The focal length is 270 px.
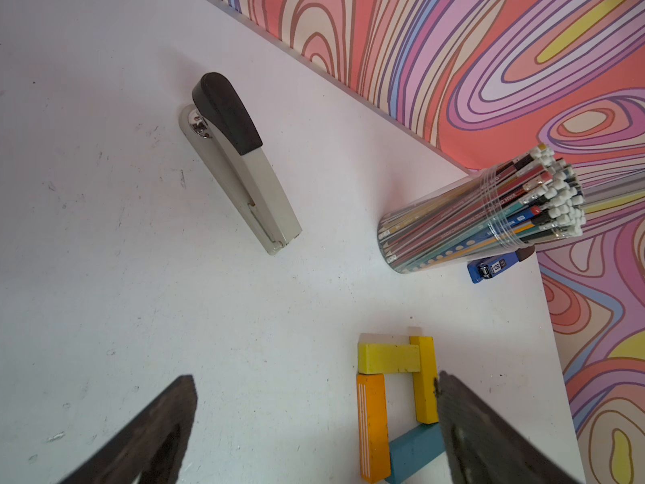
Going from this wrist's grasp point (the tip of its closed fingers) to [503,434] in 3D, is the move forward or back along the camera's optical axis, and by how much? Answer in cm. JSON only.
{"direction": "back", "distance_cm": 2.7}

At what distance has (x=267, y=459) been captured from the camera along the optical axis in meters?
0.22

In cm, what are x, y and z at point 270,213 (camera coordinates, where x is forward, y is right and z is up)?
(23.5, -4.6, 2.4)

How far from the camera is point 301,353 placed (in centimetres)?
26.1

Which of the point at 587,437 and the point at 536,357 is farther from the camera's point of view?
the point at 587,437

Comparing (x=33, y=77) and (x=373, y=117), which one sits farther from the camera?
(x=373, y=117)

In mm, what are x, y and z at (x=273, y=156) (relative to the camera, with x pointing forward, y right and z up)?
(295, -54, 88)

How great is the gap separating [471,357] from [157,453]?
44.8 centimetres

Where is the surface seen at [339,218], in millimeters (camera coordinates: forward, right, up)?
(330, 20, 28)

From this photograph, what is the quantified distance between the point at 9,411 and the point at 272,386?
162 millimetres

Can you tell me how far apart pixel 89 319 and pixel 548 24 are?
0.57 metres

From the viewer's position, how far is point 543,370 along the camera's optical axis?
0.55 metres

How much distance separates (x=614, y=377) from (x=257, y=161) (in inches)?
31.98

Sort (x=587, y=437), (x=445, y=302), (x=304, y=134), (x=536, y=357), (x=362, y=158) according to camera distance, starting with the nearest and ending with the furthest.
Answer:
(x=304, y=134) → (x=362, y=158) → (x=445, y=302) → (x=536, y=357) → (x=587, y=437)

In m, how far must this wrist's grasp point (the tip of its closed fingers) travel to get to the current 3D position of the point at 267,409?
0.16

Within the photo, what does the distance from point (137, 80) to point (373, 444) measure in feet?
1.26

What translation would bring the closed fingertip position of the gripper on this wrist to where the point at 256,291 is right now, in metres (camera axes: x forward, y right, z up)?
(0.153, -0.058, 0.007)

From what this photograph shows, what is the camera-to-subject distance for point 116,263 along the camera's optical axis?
19.2 cm

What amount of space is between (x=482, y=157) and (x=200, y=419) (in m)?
0.63

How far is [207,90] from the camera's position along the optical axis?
20.2cm

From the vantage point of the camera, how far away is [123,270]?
0.635 feet

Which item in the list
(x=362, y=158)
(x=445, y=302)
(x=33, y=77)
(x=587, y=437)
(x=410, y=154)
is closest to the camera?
(x=33, y=77)

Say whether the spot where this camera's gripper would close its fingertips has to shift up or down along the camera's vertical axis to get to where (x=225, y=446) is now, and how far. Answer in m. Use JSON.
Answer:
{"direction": "down", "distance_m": 0.096}

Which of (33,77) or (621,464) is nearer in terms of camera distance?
(33,77)

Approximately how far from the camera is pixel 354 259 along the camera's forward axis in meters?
0.33

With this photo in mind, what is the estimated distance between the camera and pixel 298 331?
0.863 feet

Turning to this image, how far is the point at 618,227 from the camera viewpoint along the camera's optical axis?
62.0 centimetres
